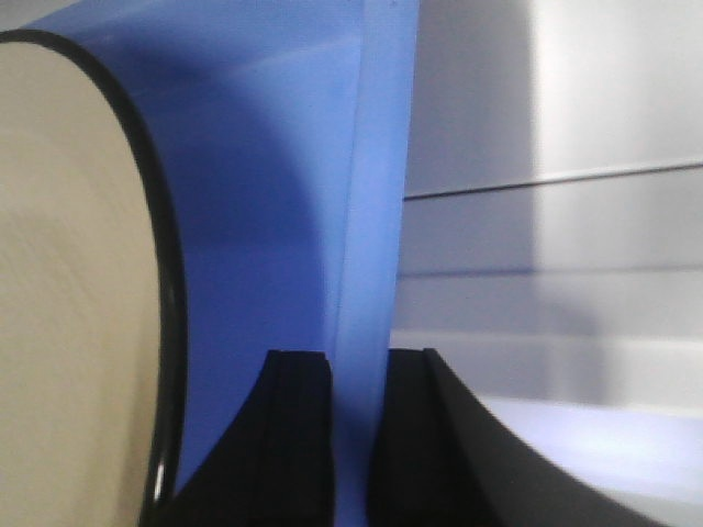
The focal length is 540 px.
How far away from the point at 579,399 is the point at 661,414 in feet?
0.09

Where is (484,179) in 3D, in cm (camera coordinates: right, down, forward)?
(5.9, -2.9, 24.0)

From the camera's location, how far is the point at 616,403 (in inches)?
8.13

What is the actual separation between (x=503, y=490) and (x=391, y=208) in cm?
5.4

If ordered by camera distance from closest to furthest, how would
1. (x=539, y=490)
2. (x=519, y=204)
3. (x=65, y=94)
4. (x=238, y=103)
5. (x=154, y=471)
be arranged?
(x=539, y=490) → (x=154, y=471) → (x=65, y=94) → (x=238, y=103) → (x=519, y=204)

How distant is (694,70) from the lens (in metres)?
0.20

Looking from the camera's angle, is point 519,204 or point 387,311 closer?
point 387,311

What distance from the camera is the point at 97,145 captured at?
14.6 centimetres

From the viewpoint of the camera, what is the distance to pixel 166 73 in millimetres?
208

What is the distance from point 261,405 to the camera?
0.09m

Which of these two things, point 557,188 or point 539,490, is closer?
point 539,490

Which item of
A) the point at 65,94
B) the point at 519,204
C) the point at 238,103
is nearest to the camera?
the point at 65,94

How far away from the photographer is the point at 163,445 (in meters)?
0.09

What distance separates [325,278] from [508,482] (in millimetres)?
112

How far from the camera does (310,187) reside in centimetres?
17.6

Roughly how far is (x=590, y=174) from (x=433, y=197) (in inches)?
2.68

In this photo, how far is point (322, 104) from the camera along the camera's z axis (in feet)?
0.60

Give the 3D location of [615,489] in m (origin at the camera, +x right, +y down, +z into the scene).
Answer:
(0.093, 0.086, 0.193)

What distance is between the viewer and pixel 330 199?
0.17 m

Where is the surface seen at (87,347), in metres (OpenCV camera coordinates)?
(-0.076, 0.029, 0.157)

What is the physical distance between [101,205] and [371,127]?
8.6 centimetres

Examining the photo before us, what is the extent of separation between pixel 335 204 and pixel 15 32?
9.9 cm

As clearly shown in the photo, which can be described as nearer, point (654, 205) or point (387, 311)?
point (387, 311)
